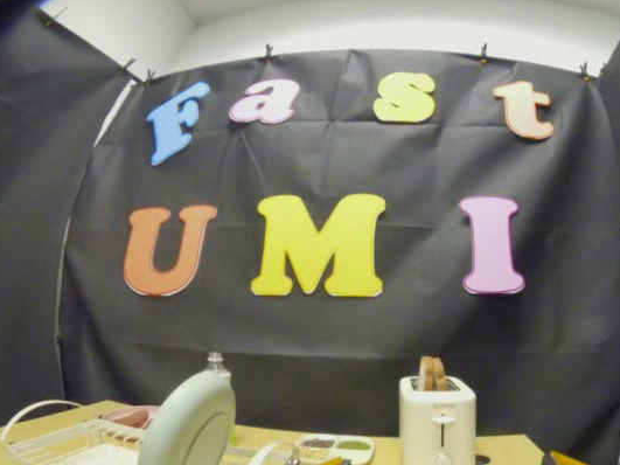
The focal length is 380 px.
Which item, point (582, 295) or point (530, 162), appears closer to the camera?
point (582, 295)

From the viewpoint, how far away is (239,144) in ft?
3.80

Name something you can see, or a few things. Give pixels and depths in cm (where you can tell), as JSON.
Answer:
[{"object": "small white dish", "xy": [336, 450]}, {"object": "white dish rack", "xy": [81, 460]}, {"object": "pale green plate", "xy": [187, 439], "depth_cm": 32.6}, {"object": "white toaster", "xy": [437, 424], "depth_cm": 47.3}]

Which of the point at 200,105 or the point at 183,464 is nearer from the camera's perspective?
the point at 183,464

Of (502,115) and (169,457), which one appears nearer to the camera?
(169,457)

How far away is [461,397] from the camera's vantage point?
486 mm

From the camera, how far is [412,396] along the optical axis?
50.9cm

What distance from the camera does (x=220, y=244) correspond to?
1.04 m

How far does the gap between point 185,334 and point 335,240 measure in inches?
19.96

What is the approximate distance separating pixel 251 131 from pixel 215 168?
171mm

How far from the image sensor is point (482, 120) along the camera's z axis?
1.02 metres

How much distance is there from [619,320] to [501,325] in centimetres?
33.2

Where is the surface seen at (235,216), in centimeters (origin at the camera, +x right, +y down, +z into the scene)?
(-21.7, -5.9, 106.7)

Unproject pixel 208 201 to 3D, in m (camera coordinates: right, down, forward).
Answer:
(-0.312, -0.117, 1.104)

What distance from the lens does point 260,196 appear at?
1.07 m

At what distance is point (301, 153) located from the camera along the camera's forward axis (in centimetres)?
109.8

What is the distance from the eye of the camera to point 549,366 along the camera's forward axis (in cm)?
72.8

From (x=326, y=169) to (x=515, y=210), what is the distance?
535 millimetres
